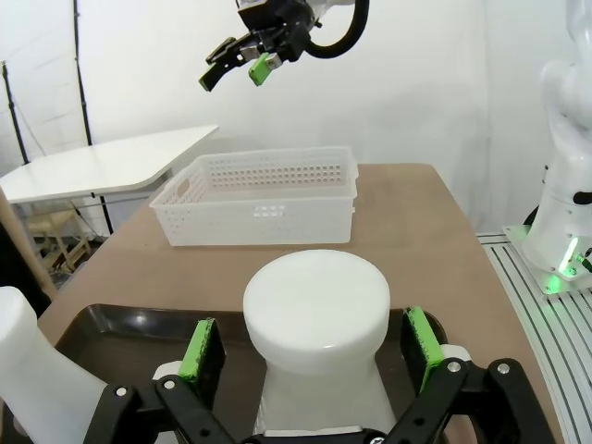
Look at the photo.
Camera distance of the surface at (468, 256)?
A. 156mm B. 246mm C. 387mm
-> C
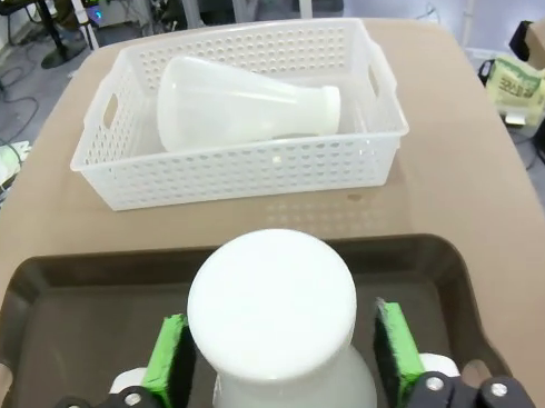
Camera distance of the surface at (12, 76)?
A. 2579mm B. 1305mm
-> A
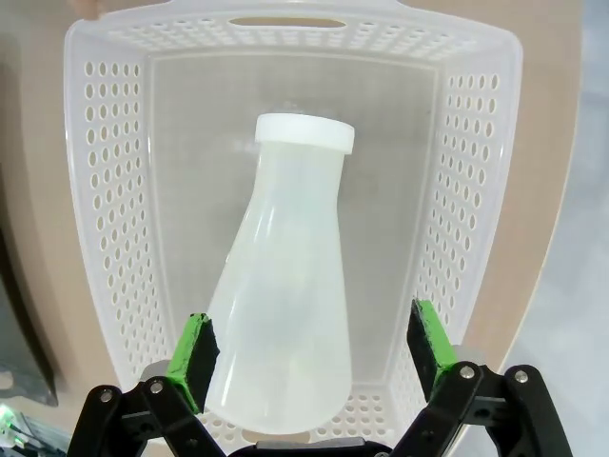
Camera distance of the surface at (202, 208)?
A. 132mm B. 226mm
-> B
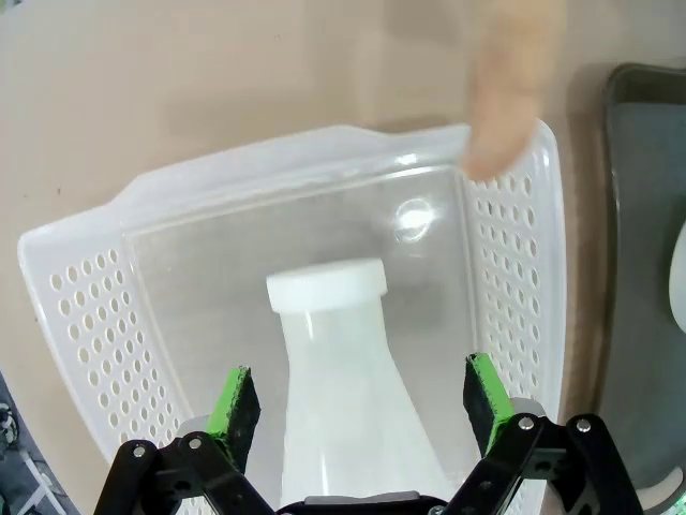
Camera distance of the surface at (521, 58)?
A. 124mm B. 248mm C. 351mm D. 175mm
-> D
